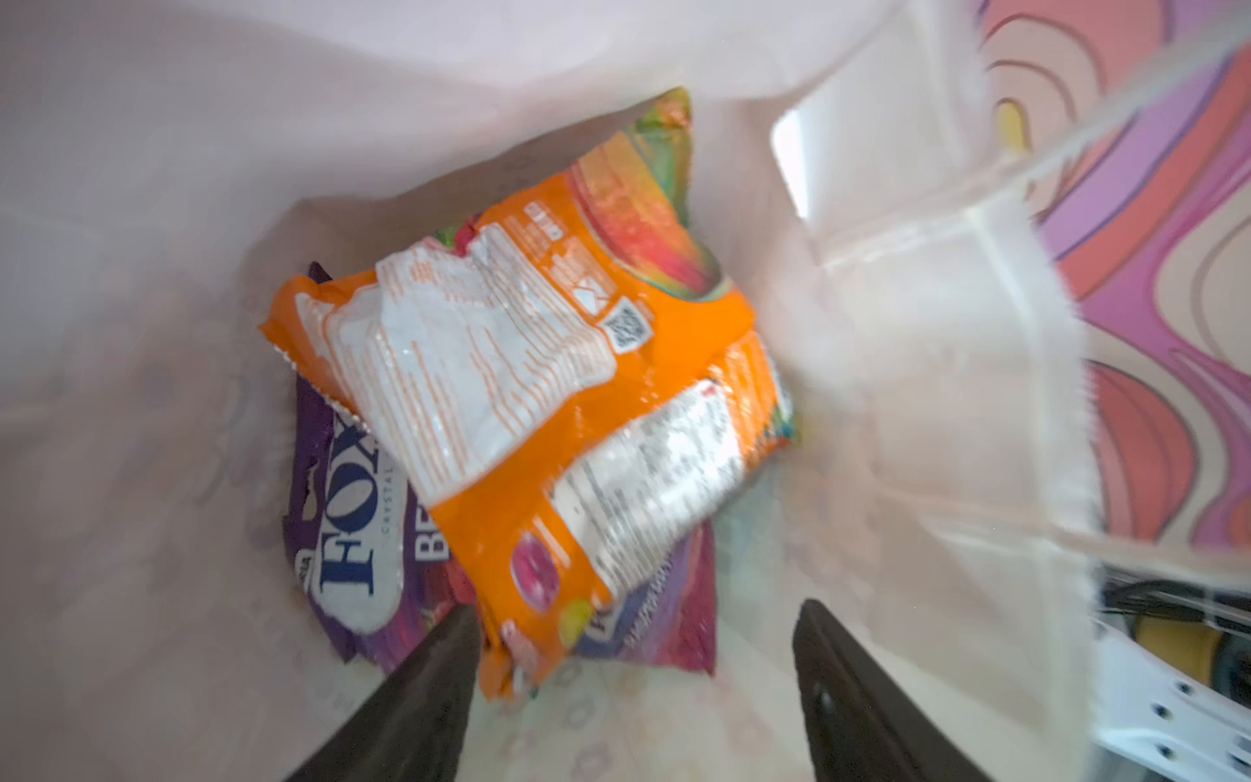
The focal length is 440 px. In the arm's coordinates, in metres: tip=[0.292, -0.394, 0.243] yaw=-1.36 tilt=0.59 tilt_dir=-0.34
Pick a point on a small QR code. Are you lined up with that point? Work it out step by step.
Small QR code: at (627, 330)
Spot straight below the gripper: (592, 586)
Error right in the picture ~ 0.009 m
Error up in the picture ~ 0.065 m
Picture right, in the arm's axes = (cos(yaw), sin(yaw)) = (cos(-1.36), sin(-1.36)) = (0.209, -0.978)
Picture up, in the arm's axes = (-sin(yaw), cos(yaw)) = (0.978, 0.209)
Move = error right * picture right + error up * picture up = 0.009 * (0.209, -0.978) + 0.065 * (0.978, 0.209) = (0.065, 0.005) m
Goal = tip + move = (0.292, -0.394) + (0.065, 0.005) = (0.357, -0.389) m
Distance to move = sqrt(0.065**2 + 0.005**2) = 0.065 m
Lined up (within 0.02 m)? 0.065 >= 0.02, so no
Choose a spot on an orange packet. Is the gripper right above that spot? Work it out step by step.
Orange packet: at (554, 367)
Spot straight below the gripper: (592, 586)
Error right in the picture ~ -0.011 m
Error up in the picture ~ 0.054 m
Picture right, in the arm's axes = (cos(yaw), sin(yaw)) = (cos(-1.36), sin(-1.36)) = (0.209, -0.978)
Picture up, in the arm's axes = (-sin(yaw), cos(yaw)) = (0.978, 0.209)
Move = error right * picture right + error up * picture up = -0.011 * (0.209, -0.978) + 0.054 * (0.978, 0.209) = (0.051, 0.022) m
Goal = tip + move = (0.292, -0.394) + (0.051, 0.022) = (0.343, -0.372) m
Distance to move = sqrt(0.051**2 + 0.022**2) = 0.056 m
Lined up (within 0.02 m)? 0.056 >= 0.02, so no
